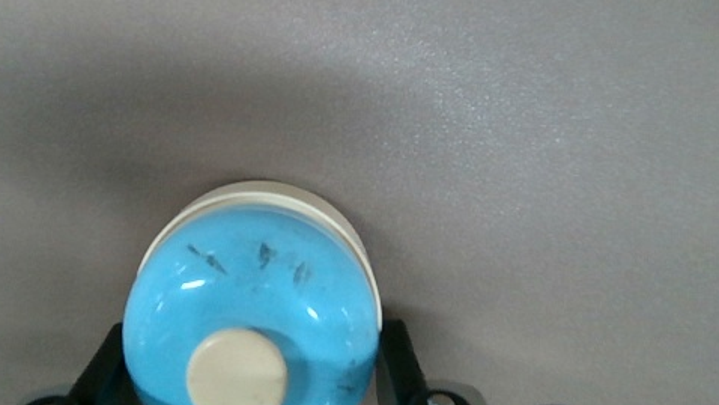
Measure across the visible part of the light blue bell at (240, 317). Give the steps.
Actual size ≈ 5.5 cm
Edges: (136, 278), (372, 367)
Size in the image = √((372 - 136)² + (367 - 278)²) = 252 px
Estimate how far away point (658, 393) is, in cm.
15.6
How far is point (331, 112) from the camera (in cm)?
15.2
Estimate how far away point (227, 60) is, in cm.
15.2
